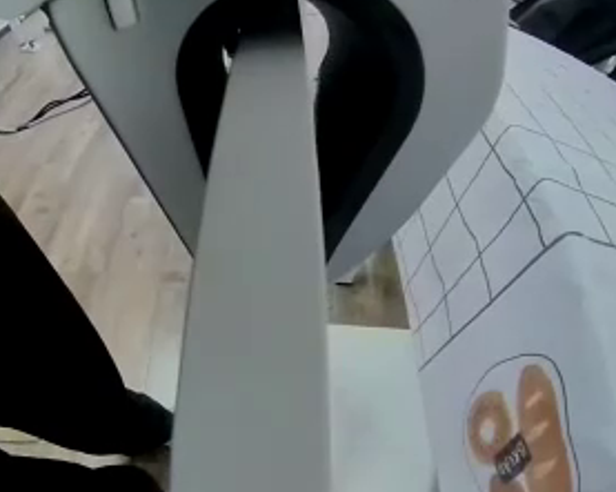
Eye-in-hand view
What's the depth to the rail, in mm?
approximately 50 millimetres
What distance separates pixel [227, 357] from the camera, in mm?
approximately 48 millimetres
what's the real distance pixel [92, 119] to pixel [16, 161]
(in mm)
approximately 402 millimetres
